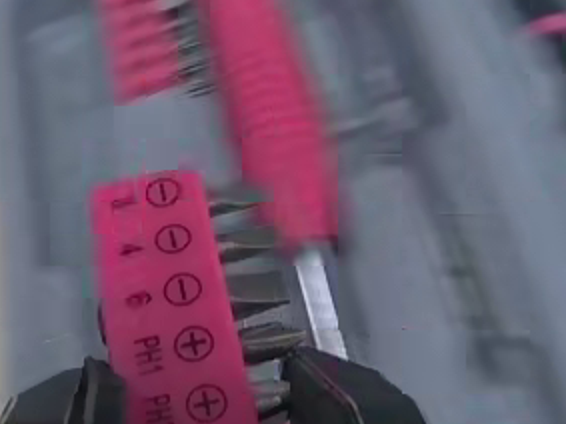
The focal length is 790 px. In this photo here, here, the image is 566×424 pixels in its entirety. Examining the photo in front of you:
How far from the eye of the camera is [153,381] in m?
0.093

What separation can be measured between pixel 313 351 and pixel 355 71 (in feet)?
0.426

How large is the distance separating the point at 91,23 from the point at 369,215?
10.5 cm

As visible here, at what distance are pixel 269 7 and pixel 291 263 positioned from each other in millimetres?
73

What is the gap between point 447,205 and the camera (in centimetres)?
18.7

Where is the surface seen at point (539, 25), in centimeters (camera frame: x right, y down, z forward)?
(6.0, -4.4, 20.7)

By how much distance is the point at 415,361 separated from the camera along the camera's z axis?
6.72 inches

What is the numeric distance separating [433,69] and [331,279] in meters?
0.060

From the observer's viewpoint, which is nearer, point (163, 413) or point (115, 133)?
point (163, 413)

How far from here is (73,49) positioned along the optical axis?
231mm

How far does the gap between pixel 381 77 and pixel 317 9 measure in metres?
0.031

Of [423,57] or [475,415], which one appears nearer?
[475,415]

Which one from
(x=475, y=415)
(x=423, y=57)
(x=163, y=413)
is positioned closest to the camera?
(x=163, y=413)

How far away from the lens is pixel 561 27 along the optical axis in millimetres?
207

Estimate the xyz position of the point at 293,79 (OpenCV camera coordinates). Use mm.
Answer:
(2, -33, 205)

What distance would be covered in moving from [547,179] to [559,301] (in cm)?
2.8

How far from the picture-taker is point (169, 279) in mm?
100

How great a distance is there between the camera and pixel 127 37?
0.745ft

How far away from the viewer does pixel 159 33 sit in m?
0.226

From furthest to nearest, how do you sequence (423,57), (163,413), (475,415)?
(423,57) > (475,415) > (163,413)

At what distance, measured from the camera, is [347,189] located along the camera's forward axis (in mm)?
196

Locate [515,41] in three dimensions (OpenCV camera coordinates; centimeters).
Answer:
(5.4, -4.0, 20.4)

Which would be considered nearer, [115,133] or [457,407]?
[457,407]
